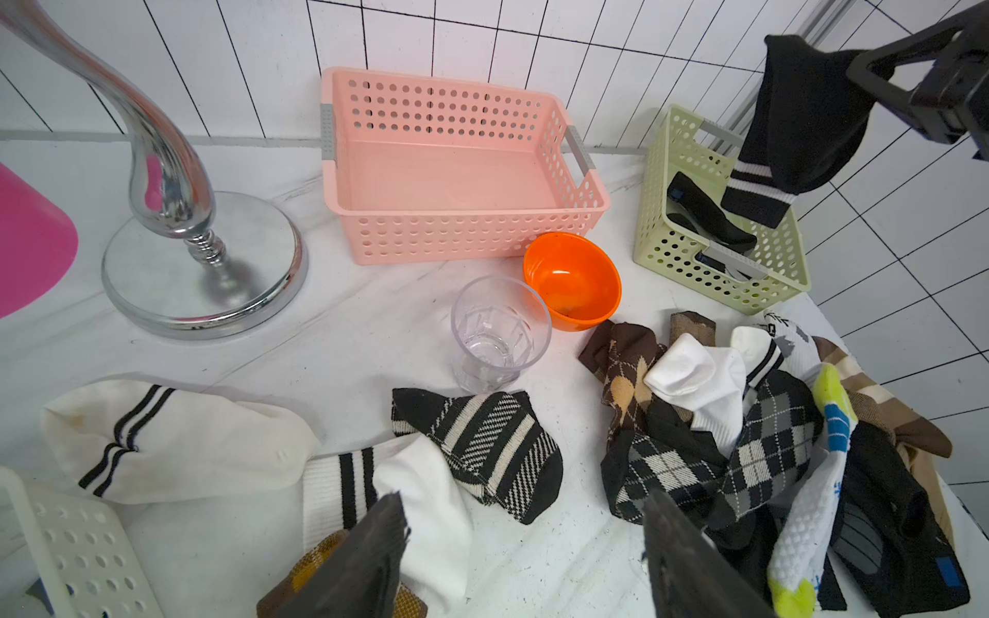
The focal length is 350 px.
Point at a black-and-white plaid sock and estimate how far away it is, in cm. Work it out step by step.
Pixel: (481, 434)
Edge pixels: (435, 392), (558, 492)
Span in pixels = sqrt((558 - 435)**2 + (492 - 392)**2) = 159 px
True span ~ 12.9 cm
Depth = focal length * true span / span in pixels = 350 * 12.9 / 159 = 28.4 cm
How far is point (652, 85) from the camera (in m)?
0.565
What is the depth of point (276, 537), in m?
0.246
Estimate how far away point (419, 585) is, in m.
0.233
